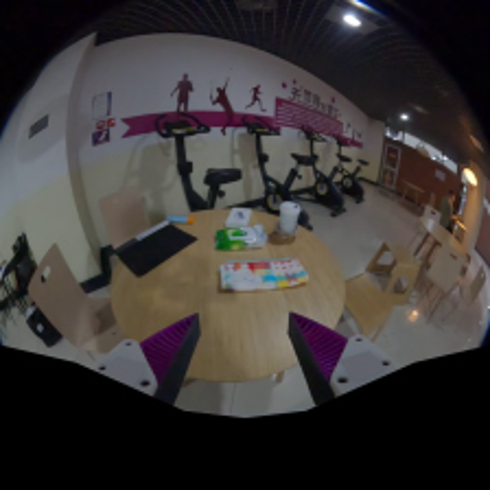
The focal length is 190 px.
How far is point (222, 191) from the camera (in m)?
1.457
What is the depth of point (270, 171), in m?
3.056
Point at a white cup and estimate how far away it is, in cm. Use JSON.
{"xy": [289, 217], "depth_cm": 79.5}
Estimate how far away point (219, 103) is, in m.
1.904
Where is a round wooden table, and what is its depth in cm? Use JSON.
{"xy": [187, 307], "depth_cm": 52.7}
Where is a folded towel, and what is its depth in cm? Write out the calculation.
Pixel: (263, 276)
Edge pixels: (219, 274), (307, 274)
Apparent size = 307 - 219 = 88 px
Actual size ≈ 30.0 cm
Depth = focal length × actual size / apparent size = 190 × 30.0 / 88 = 64.8 cm
